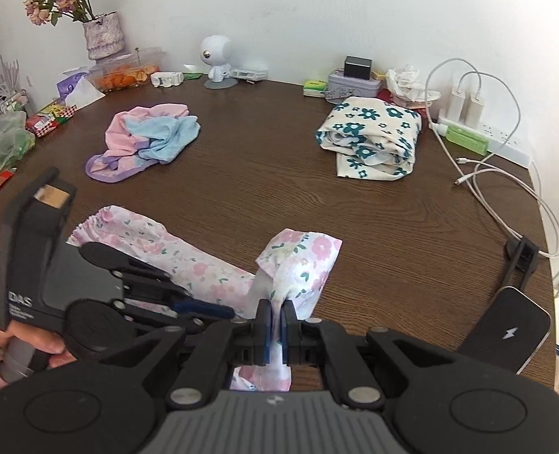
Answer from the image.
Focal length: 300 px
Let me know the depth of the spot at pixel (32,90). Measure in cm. Somewhere near 143.8 centimeters.
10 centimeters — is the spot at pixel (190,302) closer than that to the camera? No
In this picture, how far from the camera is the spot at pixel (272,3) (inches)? The spot at pixel (272,3) sits about 22.1 inches away.
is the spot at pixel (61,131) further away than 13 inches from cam Yes
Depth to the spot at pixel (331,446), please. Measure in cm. Somewhere near 4.0 centimeters.
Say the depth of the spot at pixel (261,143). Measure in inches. The camera is 19.3 inches from the spot at pixel (261,143).
